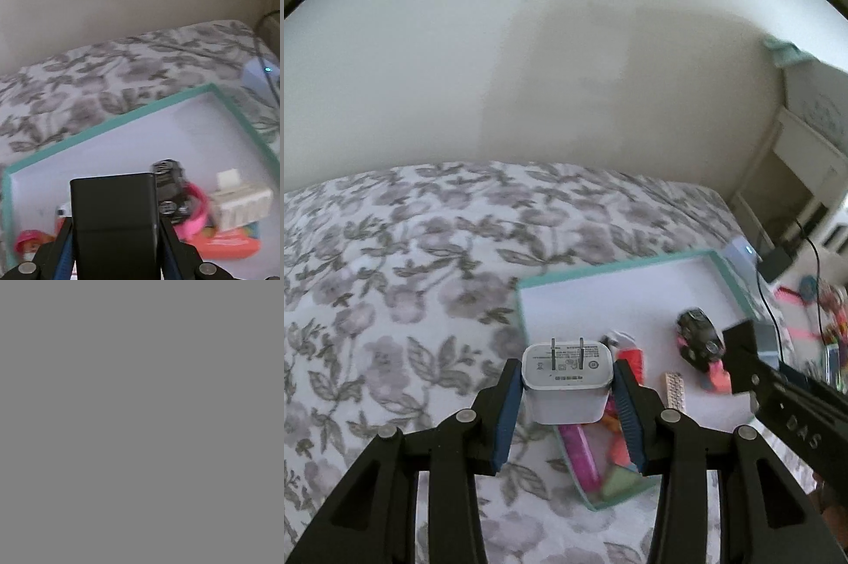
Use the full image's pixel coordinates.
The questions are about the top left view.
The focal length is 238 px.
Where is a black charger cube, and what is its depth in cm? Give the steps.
Location: (115, 227)
Endpoints: (73, 233), (159, 226)
Apparent size = sqrt((159 - 73)^2 + (233 - 226)^2) = 86 px
Actual size: about 3.8 cm
Distance from the camera = focal length * actual size / apparent size = 238 * 3.8 / 86 = 10.5 cm
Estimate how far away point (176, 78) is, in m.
0.327
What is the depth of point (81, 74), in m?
0.389
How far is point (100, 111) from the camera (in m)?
0.325
